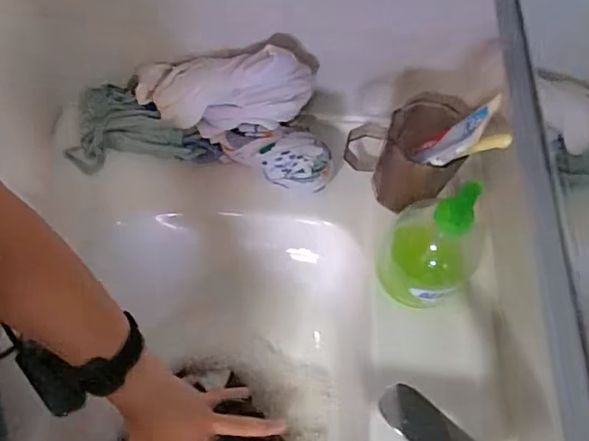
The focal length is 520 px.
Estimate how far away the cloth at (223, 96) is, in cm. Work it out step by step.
Opposite edges: (138, 103), (314, 70)
True size ≈ 18.1 cm
Apparent size = √((314 - 138)² + (103 - 70)²) = 179 px
Depth = focal length × true size / apparent size = 520 × 18.1 / 179 = 52.6 cm
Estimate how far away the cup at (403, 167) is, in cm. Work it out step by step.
Opposite edges: (351, 167), (469, 105)
True size ≈ 13.6 cm
Apparent size = √((469 - 351)² + (167 - 105)²) = 133 px
Depth = focal length × true size / apparent size = 520 × 13.6 / 133 = 53.2 cm
